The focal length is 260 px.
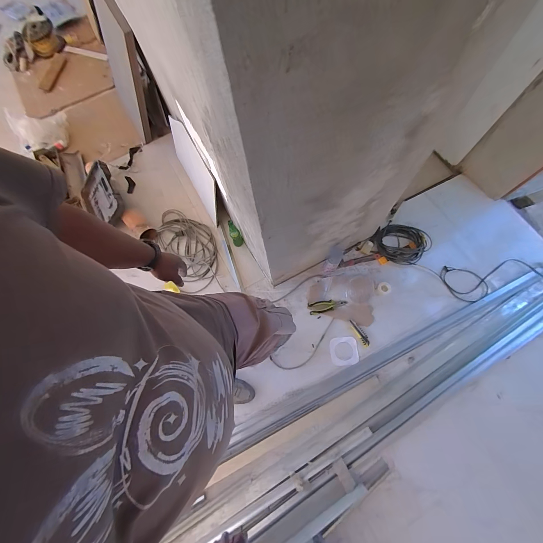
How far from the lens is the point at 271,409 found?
1228mm

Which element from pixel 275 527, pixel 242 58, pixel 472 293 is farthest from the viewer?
pixel 472 293

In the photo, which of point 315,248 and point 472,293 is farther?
point 472,293

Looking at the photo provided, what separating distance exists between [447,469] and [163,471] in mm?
1471

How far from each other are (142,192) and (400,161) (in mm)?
1488

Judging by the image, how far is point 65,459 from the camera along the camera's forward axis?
0.174 metres

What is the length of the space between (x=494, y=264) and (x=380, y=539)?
1408mm

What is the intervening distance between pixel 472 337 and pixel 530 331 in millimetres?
270

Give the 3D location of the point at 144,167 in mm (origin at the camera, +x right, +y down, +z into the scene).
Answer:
(-804, -659, 1671)

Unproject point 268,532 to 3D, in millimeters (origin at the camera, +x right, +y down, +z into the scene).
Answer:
(-11, 1037, 1049)

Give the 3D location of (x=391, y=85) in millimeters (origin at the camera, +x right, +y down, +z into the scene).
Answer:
(238, -369, 522)

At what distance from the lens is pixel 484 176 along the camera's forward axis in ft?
4.750

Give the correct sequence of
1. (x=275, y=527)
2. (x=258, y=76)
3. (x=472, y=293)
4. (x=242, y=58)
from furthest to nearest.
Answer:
(x=472, y=293) → (x=275, y=527) → (x=258, y=76) → (x=242, y=58)

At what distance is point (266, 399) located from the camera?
4.126 feet

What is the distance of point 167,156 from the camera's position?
1.666m

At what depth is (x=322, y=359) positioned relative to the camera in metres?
1.284

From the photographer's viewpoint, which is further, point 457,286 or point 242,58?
point 457,286

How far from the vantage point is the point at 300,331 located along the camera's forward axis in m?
1.335

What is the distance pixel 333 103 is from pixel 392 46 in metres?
0.119

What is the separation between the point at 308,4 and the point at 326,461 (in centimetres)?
137.3

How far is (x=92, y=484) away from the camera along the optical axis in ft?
0.624

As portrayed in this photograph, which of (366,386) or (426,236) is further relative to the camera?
(426,236)

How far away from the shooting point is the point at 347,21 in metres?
0.373
